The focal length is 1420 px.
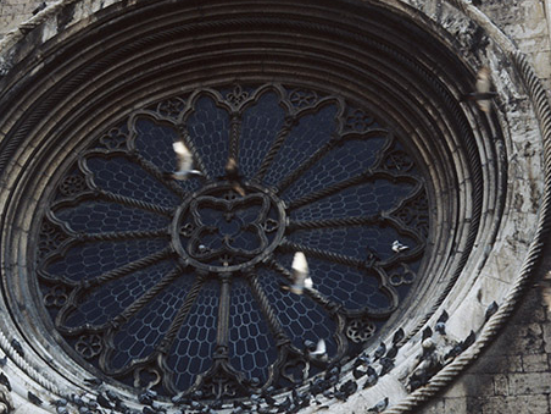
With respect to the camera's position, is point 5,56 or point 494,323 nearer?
point 494,323

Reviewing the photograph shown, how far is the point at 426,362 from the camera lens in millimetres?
11538

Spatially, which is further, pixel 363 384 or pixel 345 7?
pixel 345 7

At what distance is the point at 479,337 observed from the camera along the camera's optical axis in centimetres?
1155

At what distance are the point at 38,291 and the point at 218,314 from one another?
190 cm

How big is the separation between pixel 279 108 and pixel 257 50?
65 centimetres

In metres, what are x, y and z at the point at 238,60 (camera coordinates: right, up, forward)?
(-0.40, 1.57, 15.34)

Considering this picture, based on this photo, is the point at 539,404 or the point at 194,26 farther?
the point at 194,26

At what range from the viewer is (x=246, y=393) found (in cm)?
1296

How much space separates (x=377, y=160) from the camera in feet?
47.3

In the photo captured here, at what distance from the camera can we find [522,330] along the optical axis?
11.6m

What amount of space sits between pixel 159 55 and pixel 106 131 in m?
0.98

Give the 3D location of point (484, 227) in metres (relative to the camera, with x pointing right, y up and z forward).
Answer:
(1.84, -0.18, 12.57)

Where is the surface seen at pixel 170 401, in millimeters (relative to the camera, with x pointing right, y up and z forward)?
(-957, -1760, 12906)

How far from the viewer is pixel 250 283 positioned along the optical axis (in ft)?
45.4

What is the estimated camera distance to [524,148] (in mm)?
12556

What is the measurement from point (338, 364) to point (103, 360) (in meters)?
2.30

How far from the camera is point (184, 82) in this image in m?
15.4

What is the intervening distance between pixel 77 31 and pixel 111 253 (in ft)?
7.62

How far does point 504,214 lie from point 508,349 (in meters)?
1.35

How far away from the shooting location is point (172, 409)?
41.4ft
